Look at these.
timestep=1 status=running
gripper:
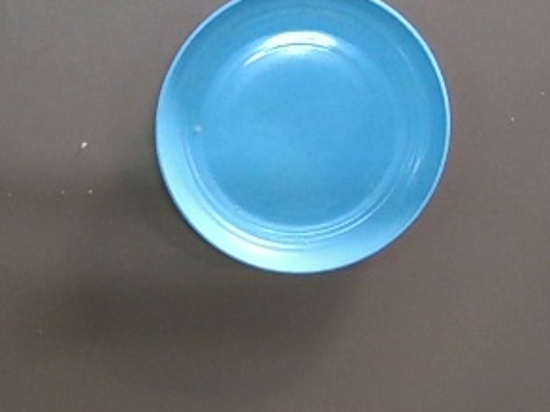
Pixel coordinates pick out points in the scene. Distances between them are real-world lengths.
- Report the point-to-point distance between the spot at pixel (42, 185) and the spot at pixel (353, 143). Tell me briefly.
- Straight line: 220 mm.
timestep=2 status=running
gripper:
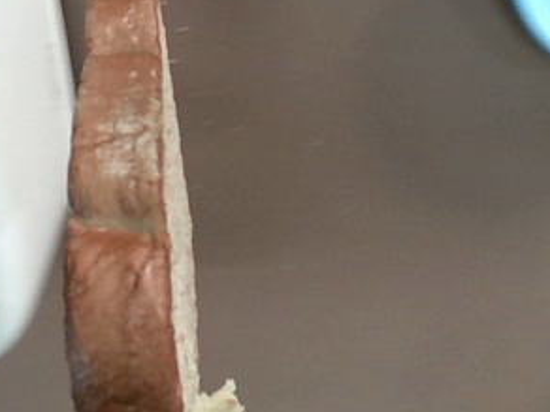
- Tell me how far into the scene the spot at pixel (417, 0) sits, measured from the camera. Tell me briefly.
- 430 mm from the camera.
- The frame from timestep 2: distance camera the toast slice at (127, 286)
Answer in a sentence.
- It's about 112 mm away.
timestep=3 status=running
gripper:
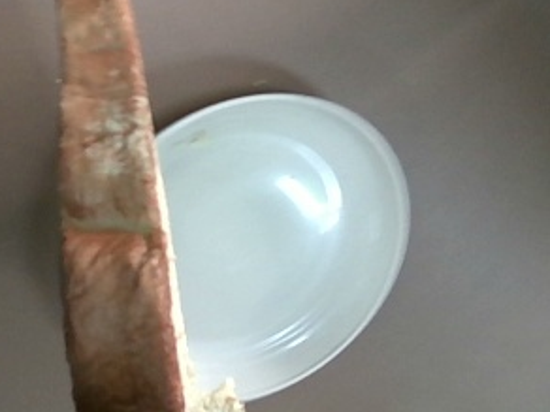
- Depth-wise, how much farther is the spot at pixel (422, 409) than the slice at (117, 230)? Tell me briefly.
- Just about 467 mm.
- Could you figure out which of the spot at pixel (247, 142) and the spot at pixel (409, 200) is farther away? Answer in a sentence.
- The spot at pixel (409, 200) is more distant.
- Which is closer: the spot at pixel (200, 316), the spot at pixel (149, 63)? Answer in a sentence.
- The spot at pixel (149, 63) is the nearer one.
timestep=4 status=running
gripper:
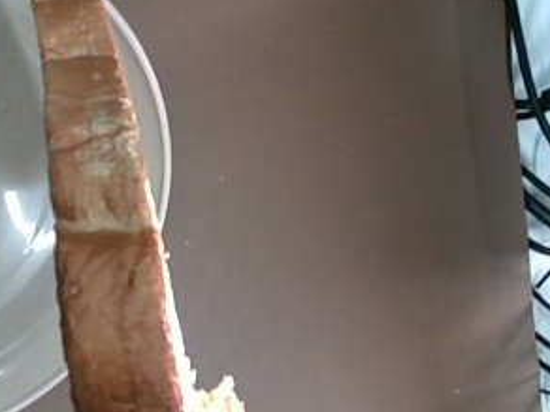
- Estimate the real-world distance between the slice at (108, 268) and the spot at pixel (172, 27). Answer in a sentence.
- I'd say 198 mm.
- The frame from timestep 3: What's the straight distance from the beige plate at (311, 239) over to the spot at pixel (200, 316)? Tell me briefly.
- Looks like 82 mm.
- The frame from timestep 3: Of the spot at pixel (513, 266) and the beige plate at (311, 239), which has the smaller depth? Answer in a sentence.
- The beige plate at (311, 239) is nearer the lens.
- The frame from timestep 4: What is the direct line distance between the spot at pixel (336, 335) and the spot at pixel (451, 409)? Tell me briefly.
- 170 mm or so.
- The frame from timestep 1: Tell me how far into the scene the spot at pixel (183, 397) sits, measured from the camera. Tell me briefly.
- Approximately 552 mm.
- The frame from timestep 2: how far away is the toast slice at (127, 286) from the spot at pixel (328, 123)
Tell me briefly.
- About 366 mm.
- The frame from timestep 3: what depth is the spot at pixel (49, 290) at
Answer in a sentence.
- The spot at pixel (49, 290) sits about 400 mm away.
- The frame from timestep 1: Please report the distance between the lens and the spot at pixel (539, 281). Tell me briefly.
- Somewhere near 568 mm.
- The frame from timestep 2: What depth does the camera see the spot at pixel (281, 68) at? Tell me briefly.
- About 445 mm from the camera.
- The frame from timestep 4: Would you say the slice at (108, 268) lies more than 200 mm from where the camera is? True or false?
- False
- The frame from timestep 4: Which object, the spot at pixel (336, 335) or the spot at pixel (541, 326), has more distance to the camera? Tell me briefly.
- Probably the spot at pixel (541, 326).
